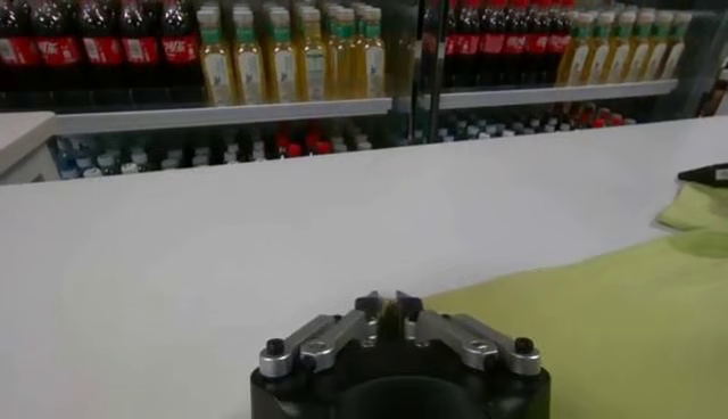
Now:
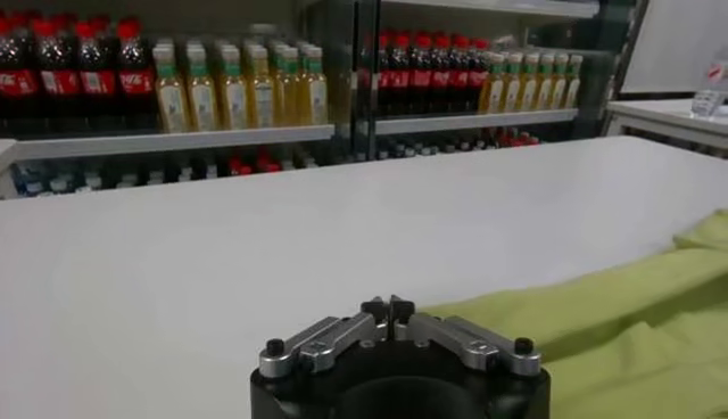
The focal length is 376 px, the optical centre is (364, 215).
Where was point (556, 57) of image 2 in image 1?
[658, 16]
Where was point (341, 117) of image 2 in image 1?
[400, 89]
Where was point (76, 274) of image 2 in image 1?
[84, 292]
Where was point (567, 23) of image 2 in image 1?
out of view
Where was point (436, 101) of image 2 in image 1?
[507, 71]
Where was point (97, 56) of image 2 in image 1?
[139, 21]
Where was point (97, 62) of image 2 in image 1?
[139, 27]
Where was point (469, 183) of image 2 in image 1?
[581, 173]
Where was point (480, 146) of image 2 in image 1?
[553, 124]
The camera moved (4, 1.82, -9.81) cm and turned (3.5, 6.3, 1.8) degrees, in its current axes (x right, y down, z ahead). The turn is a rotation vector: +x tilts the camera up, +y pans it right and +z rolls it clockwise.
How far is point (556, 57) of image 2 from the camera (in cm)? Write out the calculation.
In image 1: (658, 16)
Lens distortion: small
Corrected for the turn = (658, 16) rotated by (-3.5, -6.3, -1.8) degrees = (584, 50)
Parallax in x = 584 - 556 = 28 px
Pixels from centre = 584 - 364 = 220 px
Depth = (focal length * move right - pixels from centre * move ahead) / parallax = (376 * 4 - 220 * (-9.81)) / 28 = (1504 - (-2158.2)) / 28 = 3662.2 / 28 = 130.8 cm
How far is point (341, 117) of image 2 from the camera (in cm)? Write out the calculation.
In image 1: (400, 89)
Lens distortion: small
Corrected for the turn = (400, 89) rotated by (-3.5, -6.3, -1.8) degrees = (355, 114)
Parallax in x = 355 - 341 = 14 px
Pixels from centre = 355 - 364 = -9 px
Depth = (focal length * move right - pixels from centre * move ahead) / parallax = (376 * 4 - (-9) * (-9.81)) / 14 = (1504 - 88.29) / 14 = 1415.71 / 14 = 101.1 cm
